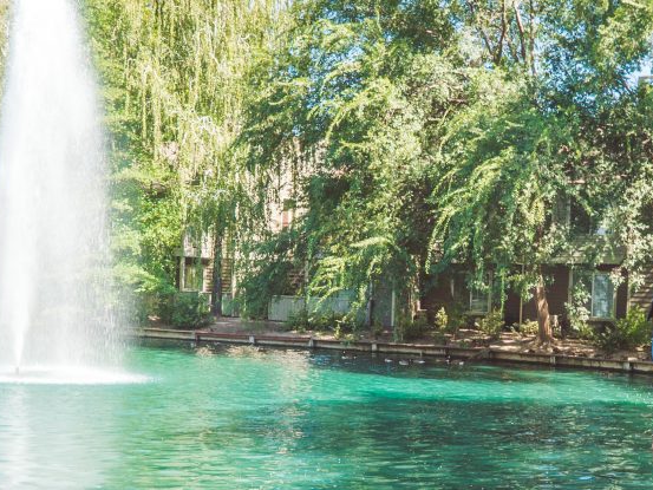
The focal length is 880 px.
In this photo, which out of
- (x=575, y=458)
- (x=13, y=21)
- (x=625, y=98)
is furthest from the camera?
(x=13, y=21)

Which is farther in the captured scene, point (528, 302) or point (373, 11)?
point (528, 302)

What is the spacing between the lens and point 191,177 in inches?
1162

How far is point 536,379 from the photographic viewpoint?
2151 cm

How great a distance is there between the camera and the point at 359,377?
21000 millimetres

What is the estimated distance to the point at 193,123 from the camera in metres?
28.7

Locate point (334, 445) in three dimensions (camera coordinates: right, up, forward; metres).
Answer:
(0.11, -2.76, 12.12)

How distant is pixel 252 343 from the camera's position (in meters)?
29.7

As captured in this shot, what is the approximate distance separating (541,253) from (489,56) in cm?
696

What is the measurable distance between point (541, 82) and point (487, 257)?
15.5 feet

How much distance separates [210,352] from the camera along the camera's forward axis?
26582 millimetres

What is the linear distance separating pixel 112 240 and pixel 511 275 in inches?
530

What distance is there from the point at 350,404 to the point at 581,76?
11.3 meters

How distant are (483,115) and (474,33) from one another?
5.10m

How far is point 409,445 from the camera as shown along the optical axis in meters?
12.3

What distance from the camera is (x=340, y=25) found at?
80.7 ft

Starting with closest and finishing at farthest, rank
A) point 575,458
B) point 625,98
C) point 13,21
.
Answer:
point 575,458
point 625,98
point 13,21

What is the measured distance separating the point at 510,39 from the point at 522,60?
72cm

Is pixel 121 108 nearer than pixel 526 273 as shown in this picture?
No

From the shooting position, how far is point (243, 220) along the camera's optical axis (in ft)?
95.2

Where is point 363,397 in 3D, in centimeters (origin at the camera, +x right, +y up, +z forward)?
(72, -301, 1748)

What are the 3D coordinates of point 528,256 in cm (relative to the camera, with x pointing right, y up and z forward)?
(512, -30, 2256)

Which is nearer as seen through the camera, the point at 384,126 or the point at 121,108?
the point at 384,126
